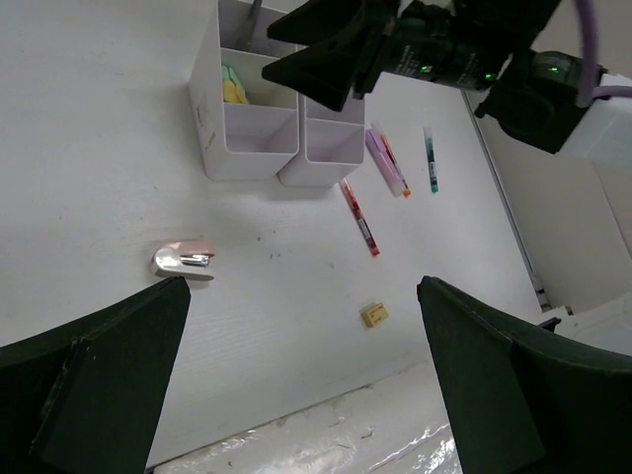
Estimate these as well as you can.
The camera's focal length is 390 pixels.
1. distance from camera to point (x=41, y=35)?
About 16.4 in.
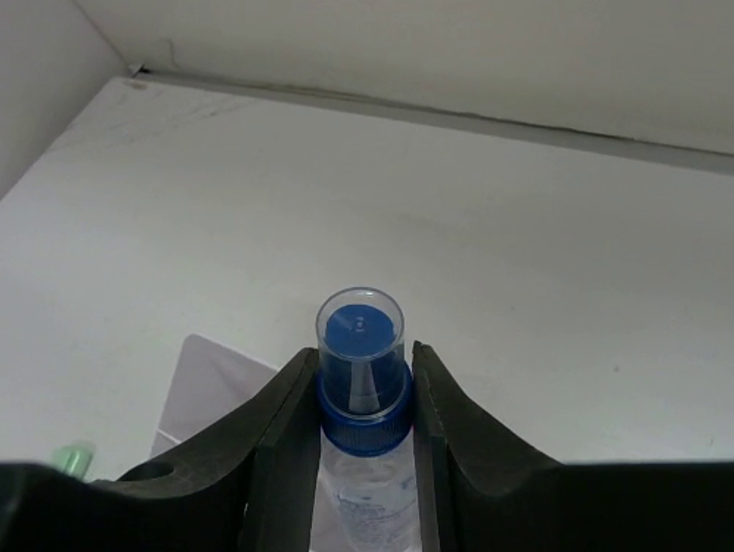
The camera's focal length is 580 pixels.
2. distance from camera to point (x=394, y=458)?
About 5.8 in.
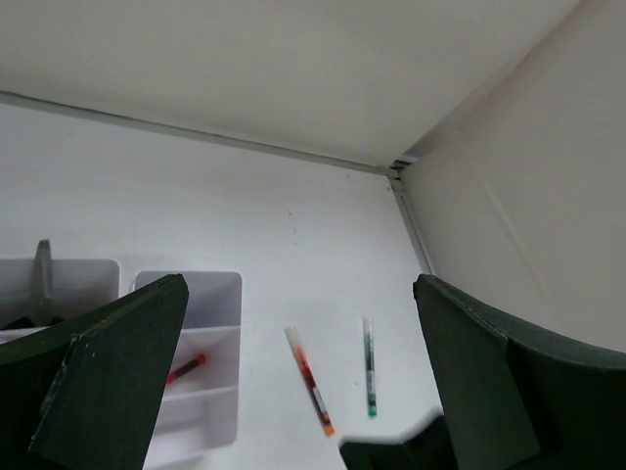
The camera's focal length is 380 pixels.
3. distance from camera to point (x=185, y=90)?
About 20.7 in.
